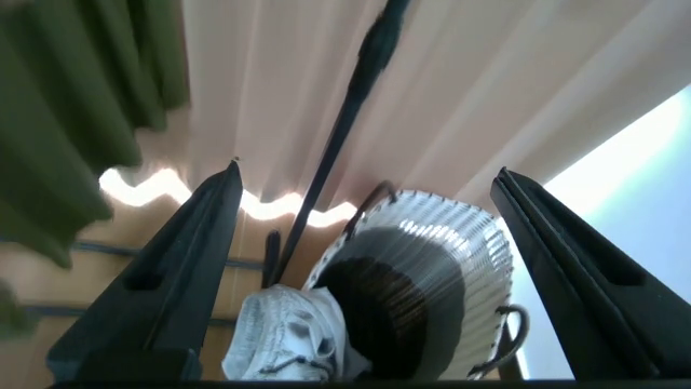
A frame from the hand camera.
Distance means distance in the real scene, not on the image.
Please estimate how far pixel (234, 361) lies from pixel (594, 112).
Estimated: 84.3 centimeters.
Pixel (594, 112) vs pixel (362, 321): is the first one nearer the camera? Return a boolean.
True
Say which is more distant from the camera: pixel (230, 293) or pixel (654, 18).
Pixel (230, 293) sits farther back.
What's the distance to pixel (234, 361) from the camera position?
About 44.9 centimeters.
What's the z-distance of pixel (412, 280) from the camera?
I'd estimate 87.7 centimeters.
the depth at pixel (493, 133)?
Somewhere near 84.3 centimeters.
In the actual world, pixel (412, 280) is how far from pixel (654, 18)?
68.6 centimeters or so.
